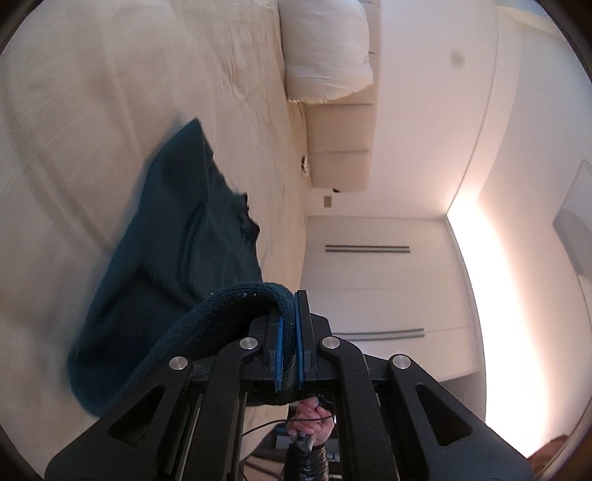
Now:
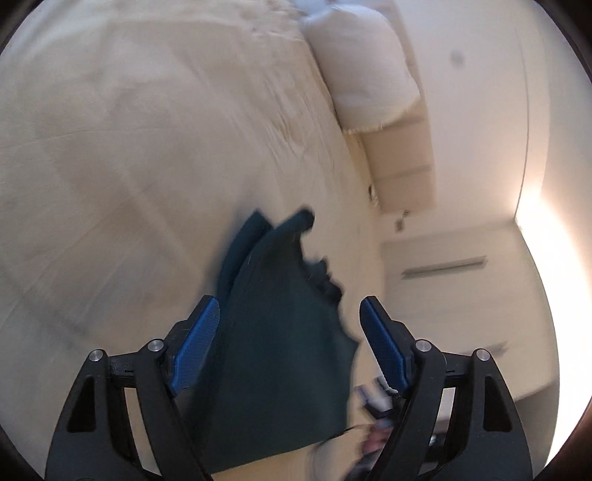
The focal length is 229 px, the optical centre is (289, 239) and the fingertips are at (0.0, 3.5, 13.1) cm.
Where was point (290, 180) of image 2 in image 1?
[227, 113]
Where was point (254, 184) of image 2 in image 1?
[195, 102]
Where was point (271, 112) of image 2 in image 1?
[224, 56]
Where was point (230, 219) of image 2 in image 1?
[171, 119]
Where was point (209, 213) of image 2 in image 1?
[156, 107]
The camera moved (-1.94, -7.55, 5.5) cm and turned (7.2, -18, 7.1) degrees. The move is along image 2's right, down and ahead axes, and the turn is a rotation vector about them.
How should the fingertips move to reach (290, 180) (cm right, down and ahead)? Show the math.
In image 1: (227, 113)
Lens distortion: too large to triangulate
Estimated depth: about 30.9 cm
Right of the camera: about 0.2 cm
Down from the camera: about -8.3 cm
From the fingertips = (right, down, depth) - fingertips = (0.2, -8.3, 30.9) - (0.0, 3.5, 13.1) = (0.2, -11.8, 17.8) cm
If I closed now, would that point be between the fingertips? no
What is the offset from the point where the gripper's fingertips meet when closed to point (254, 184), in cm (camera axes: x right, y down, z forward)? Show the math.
In image 1: (195, 102)
Lens distortion: too large to triangulate
Estimated depth: about 22.2 cm
Right of the camera: about -3.5 cm
Down from the camera: about -5.5 cm
From the fingertips = (right, down, depth) - fingertips = (-3.5, -5.5, 22.2) - (0.0, 3.5, 13.1) = (-3.5, -9.0, 9.1) cm
If I closed now, would that point be between the fingertips? no
